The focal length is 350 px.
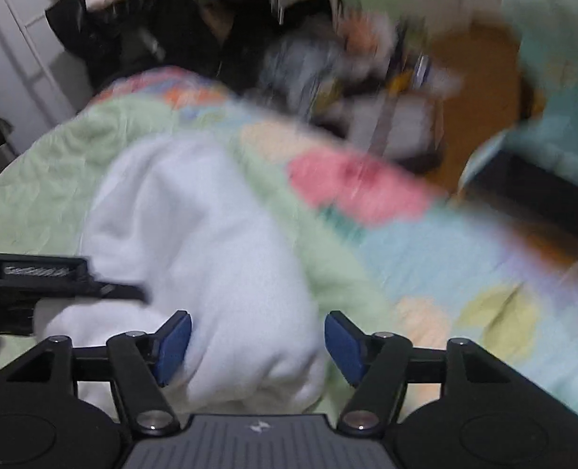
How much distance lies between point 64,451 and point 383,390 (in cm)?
6.2

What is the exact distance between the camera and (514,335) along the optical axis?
0.615 ft

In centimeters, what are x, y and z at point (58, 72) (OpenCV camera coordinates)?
(-95.5, -68.9, 112.0)

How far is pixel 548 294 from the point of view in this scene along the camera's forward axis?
20.4 cm

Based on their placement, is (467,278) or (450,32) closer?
(467,278)

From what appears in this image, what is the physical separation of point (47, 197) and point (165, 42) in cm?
92.4

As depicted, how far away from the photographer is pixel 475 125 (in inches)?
57.60

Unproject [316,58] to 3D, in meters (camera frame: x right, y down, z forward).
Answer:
(0.129, -0.742, 1.349)

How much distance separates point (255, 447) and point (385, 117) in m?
1.598

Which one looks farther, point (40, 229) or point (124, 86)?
point (124, 86)

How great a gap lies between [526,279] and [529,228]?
218 millimetres

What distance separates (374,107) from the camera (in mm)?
1521

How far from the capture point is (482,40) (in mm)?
2230

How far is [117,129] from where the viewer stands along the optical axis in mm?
464

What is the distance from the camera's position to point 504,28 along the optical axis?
2066 millimetres

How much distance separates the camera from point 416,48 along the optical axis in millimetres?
1674

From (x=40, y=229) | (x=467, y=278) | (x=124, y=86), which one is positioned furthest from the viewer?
(x=124, y=86)

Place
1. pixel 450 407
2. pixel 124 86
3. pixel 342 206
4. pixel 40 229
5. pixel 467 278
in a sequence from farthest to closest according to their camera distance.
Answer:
pixel 124 86 > pixel 40 229 > pixel 342 206 > pixel 467 278 > pixel 450 407

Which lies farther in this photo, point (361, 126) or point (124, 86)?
point (361, 126)

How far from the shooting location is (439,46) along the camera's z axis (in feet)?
7.336

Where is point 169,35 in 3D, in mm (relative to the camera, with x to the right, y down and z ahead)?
(-422, -733, 1078)

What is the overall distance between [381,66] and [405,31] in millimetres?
426

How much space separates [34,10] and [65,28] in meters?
0.349
